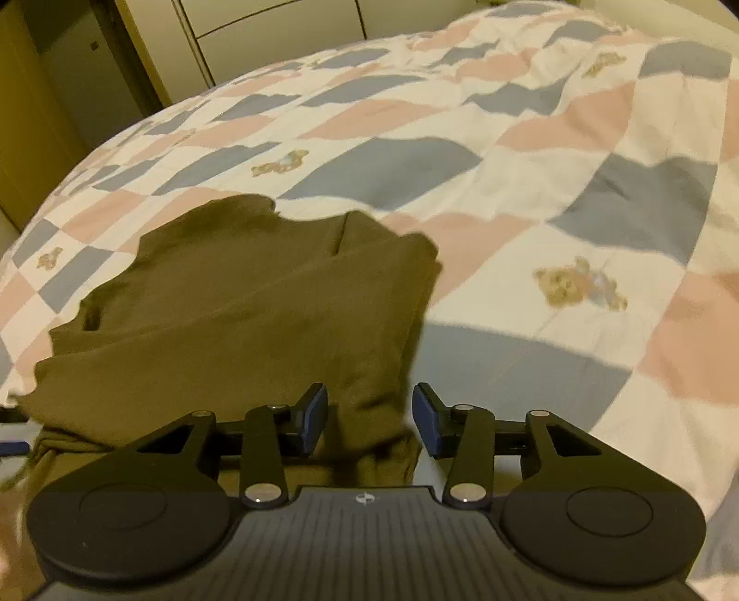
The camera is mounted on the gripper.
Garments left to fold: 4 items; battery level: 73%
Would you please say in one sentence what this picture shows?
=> A black gripper is positioned in front of a folded olive-green piece of clothing or cloth lying on a patterned bed covering.
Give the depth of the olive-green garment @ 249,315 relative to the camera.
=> About 22.6 cm.
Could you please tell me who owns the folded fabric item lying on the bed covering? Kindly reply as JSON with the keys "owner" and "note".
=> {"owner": null, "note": "The photo does not show who owns it, so I can't tell."}
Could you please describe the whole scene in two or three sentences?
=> An olive-green cloth item lies loosely folded on a bed covering with a pattern of pink, grey and white diamonds and small bear-like figures. Black gripper parts are visible along the bottom of the view. Pale panels and a darker doorway-like area can be seen in the background.
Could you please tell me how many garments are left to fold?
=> 4 items left
